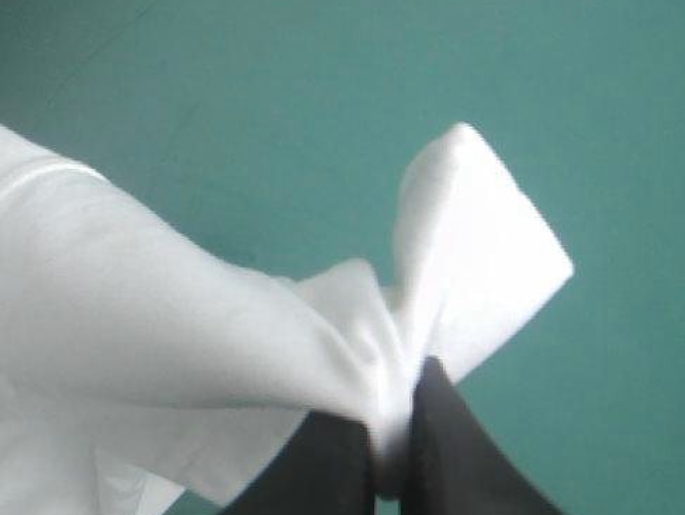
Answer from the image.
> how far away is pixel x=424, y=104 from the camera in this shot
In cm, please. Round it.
Maybe 33 cm.
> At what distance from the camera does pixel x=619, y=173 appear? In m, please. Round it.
Its depth is about 0.37 m.
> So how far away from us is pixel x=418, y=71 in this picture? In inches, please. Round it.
Depth: 13 in.
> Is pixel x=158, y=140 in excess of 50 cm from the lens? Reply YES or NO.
NO
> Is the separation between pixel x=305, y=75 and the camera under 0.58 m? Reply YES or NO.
YES
